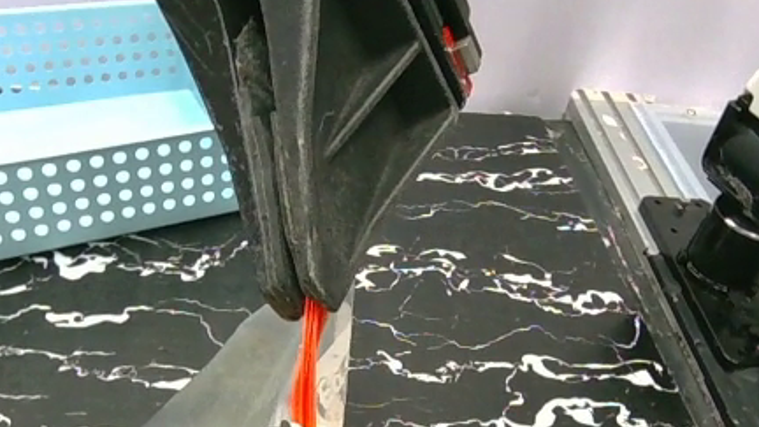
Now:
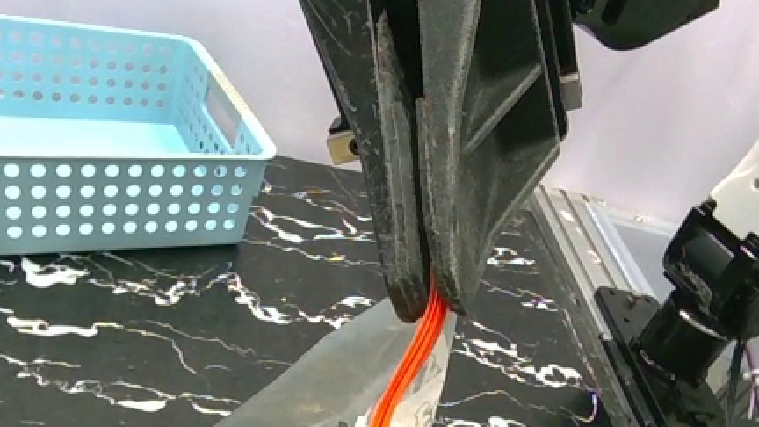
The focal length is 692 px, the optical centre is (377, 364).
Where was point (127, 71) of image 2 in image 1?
[133, 43]
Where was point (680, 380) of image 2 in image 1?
[733, 291]
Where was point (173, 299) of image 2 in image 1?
[198, 273]
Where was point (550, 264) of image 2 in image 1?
[592, 177]
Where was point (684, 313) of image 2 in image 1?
[729, 220]
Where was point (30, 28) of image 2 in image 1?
[32, 18]
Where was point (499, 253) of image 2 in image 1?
[533, 175]
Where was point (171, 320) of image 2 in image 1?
[198, 295]
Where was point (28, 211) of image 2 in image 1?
[50, 209]
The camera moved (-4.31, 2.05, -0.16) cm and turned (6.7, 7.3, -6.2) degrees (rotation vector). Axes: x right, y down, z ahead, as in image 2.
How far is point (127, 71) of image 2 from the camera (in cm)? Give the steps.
Match in image 1: (133, 43)
Lens distortion: small
Without the rotation = (133, 43) rotated by (-6.7, -7.3, 6.2) degrees = (77, 95)
Disparity in x = 77 - 127 = -50 px
Pixels from centre = 77 - 377 = -300 px
Depth = (focal length * move right - pixels from centre * move ahead) / disparity = (692 * (-4.31) - (-300) * (-0.16)) / (-50) = (-2982.52 - 48) / (-50) = -3030.52 / (-50) = 60.6 cm
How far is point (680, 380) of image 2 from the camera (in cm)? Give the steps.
Match in image 1: (733, 291)
Lens distortion: small
Without the rotation = (733, 291) rotated by (-6.7, -7.3, 6.2) degrees = (628, 406)
Disparity in x = 628 - 680 = -52 px
Pixels from centre = 628 - 377 = 251 px
Depth = (focal length * move right - pixels from centre * move ahead) / disparity = (692 * (-4.31) - 251 * (-0.16)) / (-52) = (-2982.52 - (-40.16)) / (-52) = -2942.36 / (-52) = 56.6 cm
